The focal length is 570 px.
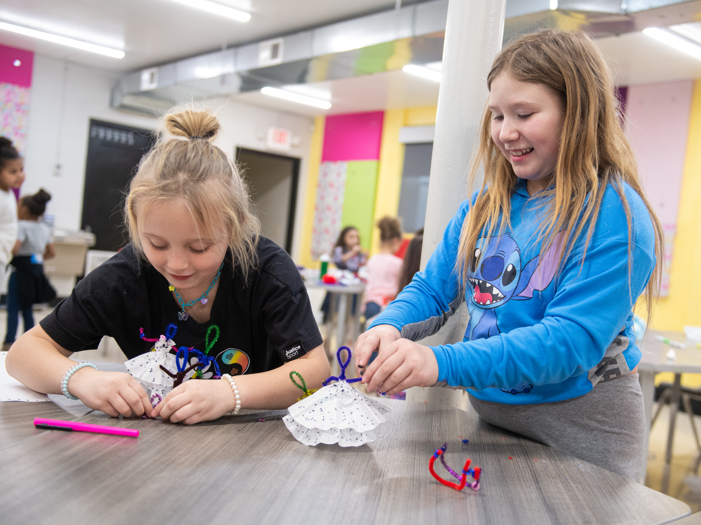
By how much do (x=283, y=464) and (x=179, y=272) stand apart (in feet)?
1.30

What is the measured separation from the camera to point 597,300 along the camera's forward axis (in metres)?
0.82

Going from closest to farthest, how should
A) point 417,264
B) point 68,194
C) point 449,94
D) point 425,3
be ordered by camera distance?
point 449,94
point 417,264
point 425,3
point 68,194

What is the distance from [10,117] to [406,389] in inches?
268

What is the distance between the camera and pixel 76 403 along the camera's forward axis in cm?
100

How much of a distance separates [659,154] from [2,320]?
6.40 meters

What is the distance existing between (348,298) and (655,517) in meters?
4.57

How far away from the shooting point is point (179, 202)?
37.4 inches

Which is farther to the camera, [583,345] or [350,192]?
[350,192]

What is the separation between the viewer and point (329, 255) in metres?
8.21

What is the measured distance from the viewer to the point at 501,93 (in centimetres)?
95

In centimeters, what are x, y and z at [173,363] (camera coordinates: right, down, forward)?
(-32, 18, 104)

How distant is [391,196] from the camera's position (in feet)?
24.8

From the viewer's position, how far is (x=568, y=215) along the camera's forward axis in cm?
92

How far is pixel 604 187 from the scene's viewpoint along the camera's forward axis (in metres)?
0.90

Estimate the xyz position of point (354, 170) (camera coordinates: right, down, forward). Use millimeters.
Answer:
(63, -1307, 8055)

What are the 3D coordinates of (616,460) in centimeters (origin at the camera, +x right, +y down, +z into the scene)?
(43, 32, 93)

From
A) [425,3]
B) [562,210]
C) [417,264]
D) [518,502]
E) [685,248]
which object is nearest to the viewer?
[518,502]

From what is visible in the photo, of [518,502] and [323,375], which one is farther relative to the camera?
[323,375]

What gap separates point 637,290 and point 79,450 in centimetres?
81

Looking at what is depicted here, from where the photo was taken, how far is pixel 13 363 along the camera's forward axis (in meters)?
1.03

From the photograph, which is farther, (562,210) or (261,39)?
(261,39)

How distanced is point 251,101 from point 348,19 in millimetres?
3417
